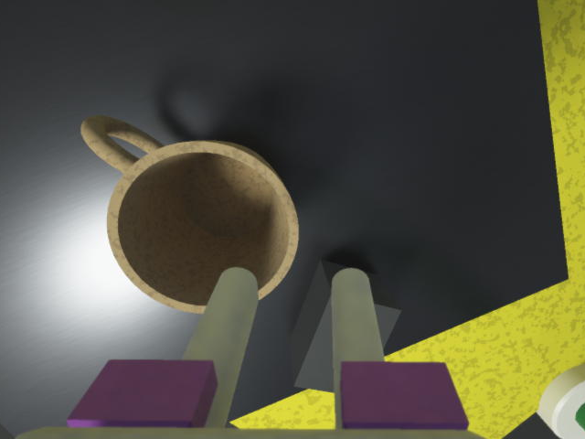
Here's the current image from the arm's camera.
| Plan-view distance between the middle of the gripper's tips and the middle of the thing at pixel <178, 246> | 0.04 m |
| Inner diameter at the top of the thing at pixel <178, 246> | 0.08 m |
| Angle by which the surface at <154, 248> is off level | 85 deg |
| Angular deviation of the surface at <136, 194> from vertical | 4 deg |
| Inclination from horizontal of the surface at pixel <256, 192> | 0 deg |
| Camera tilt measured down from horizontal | 71 deg |
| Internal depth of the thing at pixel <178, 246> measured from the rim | 0.08 m |
